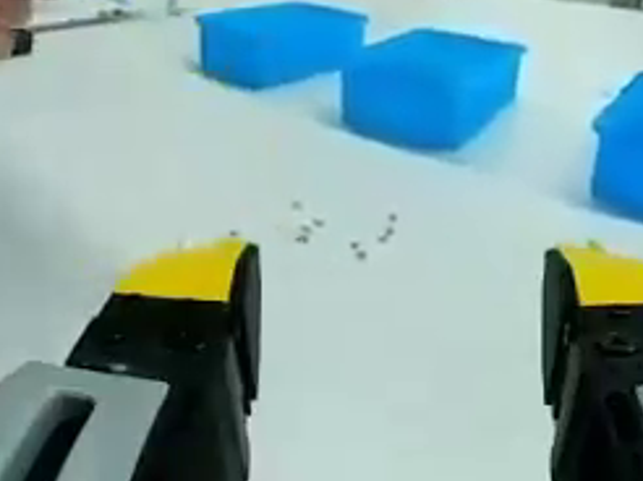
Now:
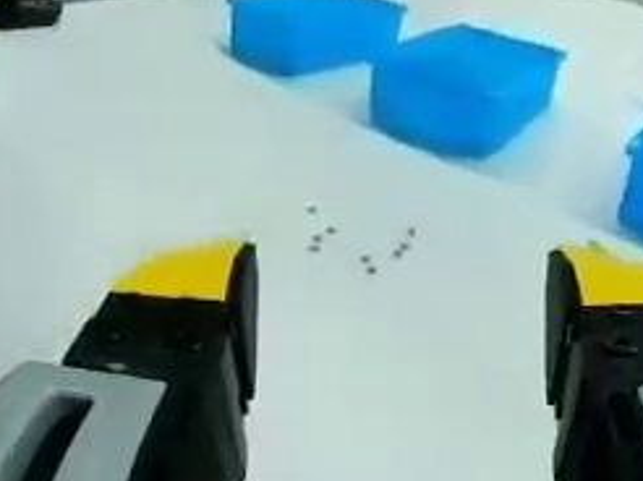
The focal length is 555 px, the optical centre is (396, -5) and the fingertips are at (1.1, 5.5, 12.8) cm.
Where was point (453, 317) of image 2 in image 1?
[442, 292]
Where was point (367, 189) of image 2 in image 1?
[345, 184]
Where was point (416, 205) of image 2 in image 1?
[395, 195]
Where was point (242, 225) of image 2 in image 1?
[230, 225]
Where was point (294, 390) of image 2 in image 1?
[291, 380]
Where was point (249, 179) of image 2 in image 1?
[230, 182]
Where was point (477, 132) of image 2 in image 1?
[446, 125]
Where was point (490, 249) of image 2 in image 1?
[470, 231]
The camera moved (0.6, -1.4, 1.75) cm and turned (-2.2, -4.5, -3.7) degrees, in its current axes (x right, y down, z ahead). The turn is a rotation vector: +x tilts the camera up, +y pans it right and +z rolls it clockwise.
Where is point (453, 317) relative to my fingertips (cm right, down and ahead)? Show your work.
In image 1: (442, 292)
Lens distortion: too large to triangulate
Depth ≈ 23.1 cm
Right of the camera ≈ 2.7 cm
Down from the camera ≈ 15.3 cm
From the fingertips = (right, down, depth) − fingertips = (2.7, 15.3, 23.1) − (1.1, 5.5, 12.8) = (1.6, 9.8, 10.3) cm
Would the fingertips close on that exact spot? no
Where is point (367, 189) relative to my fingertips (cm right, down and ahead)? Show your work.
In image 1: (345, 184)
Lens distortion: small
Without the rotation = (345, 184) rotated by (2.2, 4.5, 3.7) degrees = (378, 157)
Parallax in y = 157 − 189 = -32 px
Pixels from centre = 157 − (-5) = 162 px
Depth = (focal length × move down − pixels from centre × move ahead) / parallax = (555 × (-1.4) − 162 × 1.75) / (-32) = (-777 − 283.5) / (-32) = -1060.5 / (-32) = 33.1 cm
Right of the camera ≈ -1.8 cm
Down from the camera ≈ 12.1 cm
From the fingertips = (right, down, depth) − fingertips = (-1.8, 12.1, 33.1) − (1.1, 5.5, 12.8) = (-2.9, 6.6, 20.3) cm
Would the fingertips close on that exact spot? no
